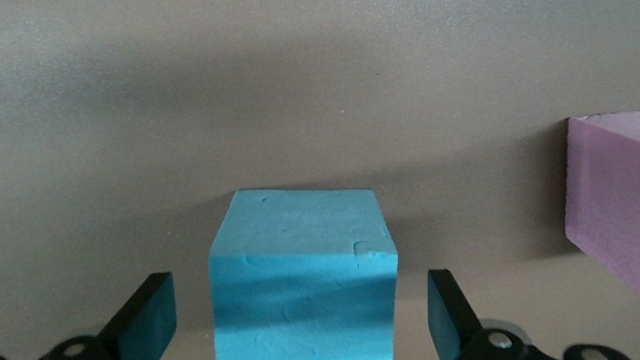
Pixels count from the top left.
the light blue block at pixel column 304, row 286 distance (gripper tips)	2.7 centimetres
